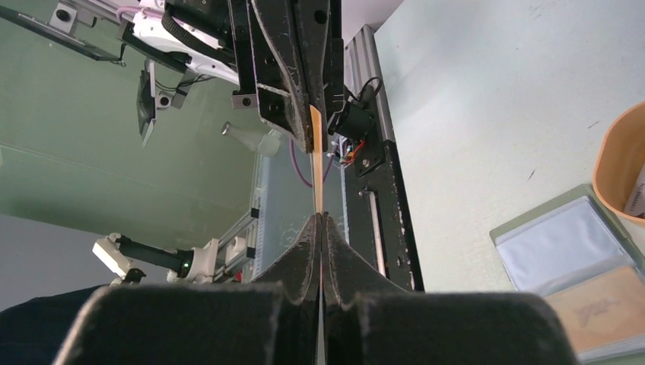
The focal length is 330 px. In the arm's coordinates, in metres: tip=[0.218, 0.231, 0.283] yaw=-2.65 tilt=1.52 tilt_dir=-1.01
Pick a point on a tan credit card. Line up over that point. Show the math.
Tan credit card: pixel (598, 307)
Spot straight below the gripper: (568, 306)
Gap right in the image ≈ 0.027 m
Gap up in the image ≈ -0.010 m
Image right, in the arm's axes = (cos(yaw), sin(yaw)) = (cos(-2.65), sin(-2.65)) = (-0.882, -0.472)
Image up, in the arm's axes = (-sin(yaw), cos(yaw)) = (0.472, -0.882)
Move = gap right × image right + gap up × image up = 0.027 × (-0.882, -0.472) + (-0.010) × (0.472, -0.882) = (-0.029, -0.004) m
Target = tip + move = (0.218, 0.231) + (-0.029, -0.004) = (0.189, 0.227) m
Length of the move = √((-0.029)² + (-0.004)²) = 0.029 m
Lined up already (within 0.02 m)? 0.029 ≥ 0.02, so no
